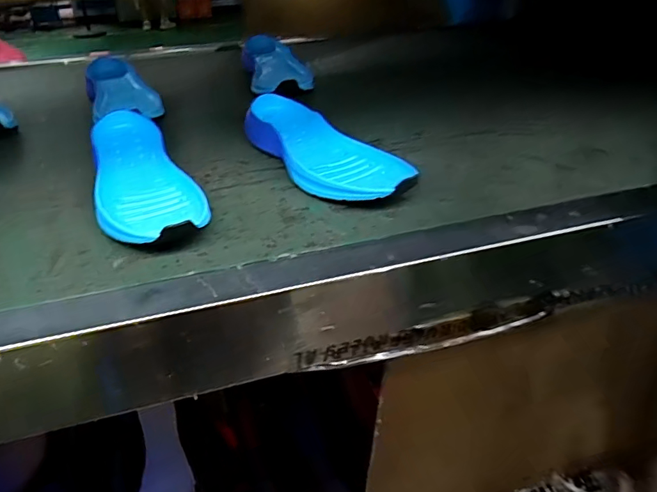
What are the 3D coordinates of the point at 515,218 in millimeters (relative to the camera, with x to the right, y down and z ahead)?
(161, -26, 445)

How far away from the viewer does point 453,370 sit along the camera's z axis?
529 mm

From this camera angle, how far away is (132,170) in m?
0.446

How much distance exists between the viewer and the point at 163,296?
0.333m

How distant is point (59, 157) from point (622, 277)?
0.777 metres

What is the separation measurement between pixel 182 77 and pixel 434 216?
542mm

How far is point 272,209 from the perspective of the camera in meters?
0.448

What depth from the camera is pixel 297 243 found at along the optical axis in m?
0.409

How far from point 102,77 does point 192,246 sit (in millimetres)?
409

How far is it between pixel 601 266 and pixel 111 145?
0.688m

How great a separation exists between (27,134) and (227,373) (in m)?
0.412

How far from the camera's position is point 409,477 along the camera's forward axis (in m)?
0.565

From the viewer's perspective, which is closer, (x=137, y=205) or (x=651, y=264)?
(x=137, y=205)

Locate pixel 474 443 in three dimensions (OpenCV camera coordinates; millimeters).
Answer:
(153, 214, 558)

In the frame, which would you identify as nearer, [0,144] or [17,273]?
[17,273]

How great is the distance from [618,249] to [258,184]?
1.728ft

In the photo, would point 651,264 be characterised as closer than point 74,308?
No

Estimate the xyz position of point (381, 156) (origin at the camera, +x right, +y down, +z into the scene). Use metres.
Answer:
(0.051, -0.094, 0.498)

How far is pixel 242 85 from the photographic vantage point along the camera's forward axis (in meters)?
0.763

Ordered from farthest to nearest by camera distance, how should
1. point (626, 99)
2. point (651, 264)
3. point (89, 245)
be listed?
point (626, 99), point (651, 264), point (89, 245)

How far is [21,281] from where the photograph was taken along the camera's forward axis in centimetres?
33.7

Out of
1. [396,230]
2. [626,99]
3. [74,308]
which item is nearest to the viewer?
[74,308]

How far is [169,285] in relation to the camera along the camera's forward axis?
0.345m
